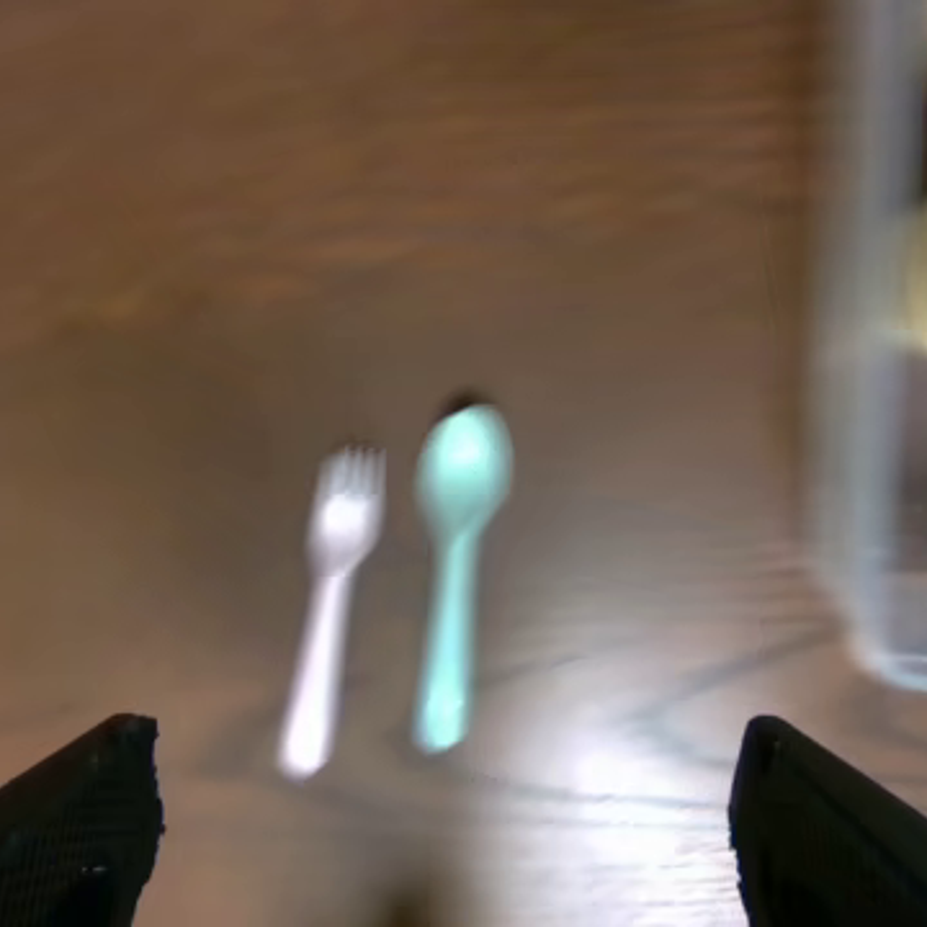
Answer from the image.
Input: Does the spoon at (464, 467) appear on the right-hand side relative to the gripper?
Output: yes
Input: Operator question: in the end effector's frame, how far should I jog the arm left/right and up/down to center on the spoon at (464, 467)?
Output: 1.4 cm right; 9.3 cm down
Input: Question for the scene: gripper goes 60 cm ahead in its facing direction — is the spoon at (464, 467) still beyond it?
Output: no
